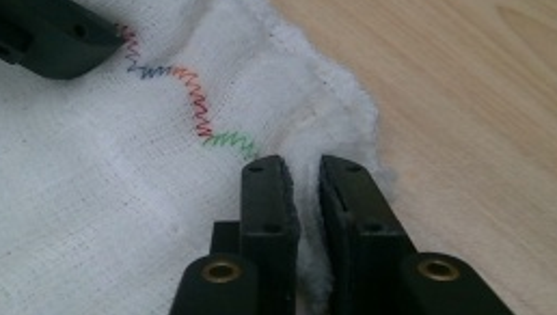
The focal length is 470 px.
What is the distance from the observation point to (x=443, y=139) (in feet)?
0.416

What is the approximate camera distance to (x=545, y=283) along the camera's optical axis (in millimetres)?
113

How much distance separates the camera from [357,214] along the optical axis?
7.3cm

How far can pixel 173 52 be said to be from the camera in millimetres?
103

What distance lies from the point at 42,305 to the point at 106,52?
0.051m

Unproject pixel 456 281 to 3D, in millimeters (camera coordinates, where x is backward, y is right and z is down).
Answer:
(-64, 24, 17)

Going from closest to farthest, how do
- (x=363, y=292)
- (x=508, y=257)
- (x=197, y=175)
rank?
(x=363, y=292), (x=197, y=175), (x=508, y=257)

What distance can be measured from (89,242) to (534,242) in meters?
0.103

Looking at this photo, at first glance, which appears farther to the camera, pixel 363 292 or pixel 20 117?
pixel 20 117

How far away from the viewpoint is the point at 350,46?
138 millimetres

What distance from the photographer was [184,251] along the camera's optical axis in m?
0.089

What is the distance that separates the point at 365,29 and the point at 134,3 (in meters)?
0.070

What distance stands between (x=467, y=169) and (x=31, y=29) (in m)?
0.108

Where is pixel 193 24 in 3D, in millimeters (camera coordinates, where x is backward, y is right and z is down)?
(-105, -19, -30)

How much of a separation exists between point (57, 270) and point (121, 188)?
0.019 m

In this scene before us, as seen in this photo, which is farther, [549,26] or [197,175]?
[549,26]

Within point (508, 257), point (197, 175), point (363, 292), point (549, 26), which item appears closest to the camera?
point (363, 292)

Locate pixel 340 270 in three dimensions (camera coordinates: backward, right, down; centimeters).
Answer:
(-7.5, 1.0, 1.8)

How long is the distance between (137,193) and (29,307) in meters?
0.028

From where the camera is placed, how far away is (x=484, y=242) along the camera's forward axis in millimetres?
116

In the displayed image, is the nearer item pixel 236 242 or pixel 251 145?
pixel 236 242

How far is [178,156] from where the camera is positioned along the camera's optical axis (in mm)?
95

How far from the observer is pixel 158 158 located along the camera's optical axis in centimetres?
9.5
